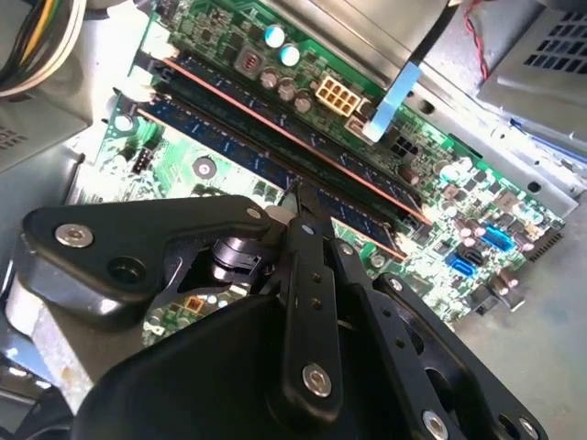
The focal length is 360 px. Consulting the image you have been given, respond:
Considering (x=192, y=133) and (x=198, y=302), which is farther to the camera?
(x=198, y=302)

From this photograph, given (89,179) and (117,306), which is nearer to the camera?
(117,306)

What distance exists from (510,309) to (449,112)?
5.01 inches

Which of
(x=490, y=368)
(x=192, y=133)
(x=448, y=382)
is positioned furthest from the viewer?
(x=490, y=368)

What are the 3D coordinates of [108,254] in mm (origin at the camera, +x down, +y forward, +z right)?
(7, 69, -35)

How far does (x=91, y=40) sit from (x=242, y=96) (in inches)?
3.16

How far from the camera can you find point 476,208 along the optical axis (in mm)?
206

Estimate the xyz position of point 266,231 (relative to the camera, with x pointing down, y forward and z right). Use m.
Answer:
(0.004, 0.113, -0.008)

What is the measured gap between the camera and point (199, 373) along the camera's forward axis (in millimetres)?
61

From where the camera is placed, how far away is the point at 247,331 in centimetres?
7.5

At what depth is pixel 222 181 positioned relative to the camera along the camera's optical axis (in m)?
0.193

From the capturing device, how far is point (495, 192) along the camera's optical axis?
0.201 meters

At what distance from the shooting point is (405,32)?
17.6 centimetres

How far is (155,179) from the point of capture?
192mm

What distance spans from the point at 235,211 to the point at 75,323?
0.053 m

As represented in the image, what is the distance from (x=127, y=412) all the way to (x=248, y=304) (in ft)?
0.117

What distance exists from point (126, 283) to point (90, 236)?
0.042 ft

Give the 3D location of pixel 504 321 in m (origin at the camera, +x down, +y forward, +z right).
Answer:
(0.063, 0.222, 0.131)

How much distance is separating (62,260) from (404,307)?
0.289 ft

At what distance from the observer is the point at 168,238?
0.082 m

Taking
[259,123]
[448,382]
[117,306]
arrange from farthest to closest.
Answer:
[259,123], [448,382], [117,306]

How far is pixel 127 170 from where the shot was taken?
19.0 centimetres

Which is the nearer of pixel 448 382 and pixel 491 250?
pixel 448 382
